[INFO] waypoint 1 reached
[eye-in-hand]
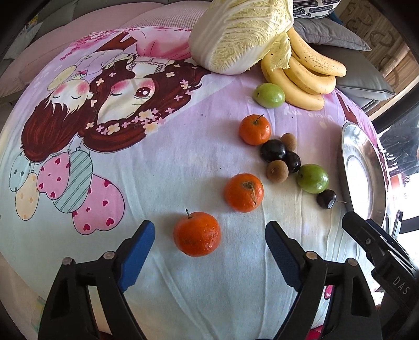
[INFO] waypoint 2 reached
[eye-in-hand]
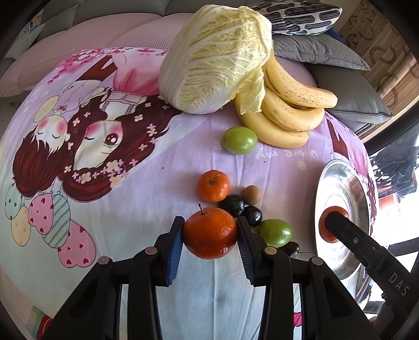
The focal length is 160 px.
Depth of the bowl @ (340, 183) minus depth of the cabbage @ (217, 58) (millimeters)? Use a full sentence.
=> The depth gap between the cabbage @ (217, 58) and the farther bowl @ (340, 183) is 139 mm.
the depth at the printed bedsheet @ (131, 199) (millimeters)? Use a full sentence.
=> From the viewpoint of this photo, the printed bedsheet @ (131, 199) is 172 mm away.
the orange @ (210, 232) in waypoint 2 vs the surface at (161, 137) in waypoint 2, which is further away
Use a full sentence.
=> Of the pair the orange @ (210, 232) in waypoint 2 and the surface at (161, 137) in waypoint 2, the one farther out is the surface at (161, 137) in waypoint 2.
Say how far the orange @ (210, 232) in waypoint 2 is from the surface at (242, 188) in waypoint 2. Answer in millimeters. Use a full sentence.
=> The surface at (242, 188) in waypoint 2 lies at a distance from the orange @ (210, 232) in waypoint 2 of about 120 mm.
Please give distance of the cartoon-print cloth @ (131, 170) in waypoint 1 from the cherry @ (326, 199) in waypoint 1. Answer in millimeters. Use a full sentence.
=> The estimated distance from the cherry @ (326, 199) in waypoint 1 to the cartoon-print cloth @ (131, 170) in waypoint 1 is 239 mm.
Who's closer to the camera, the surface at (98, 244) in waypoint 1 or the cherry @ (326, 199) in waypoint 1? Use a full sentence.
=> Of the surface at (98, 244) in waypoint 1 and the cherry @ (326, 199) in waypoint 1, the one in front from the camera's view is the surface at (98, 244) in waypoint 1.
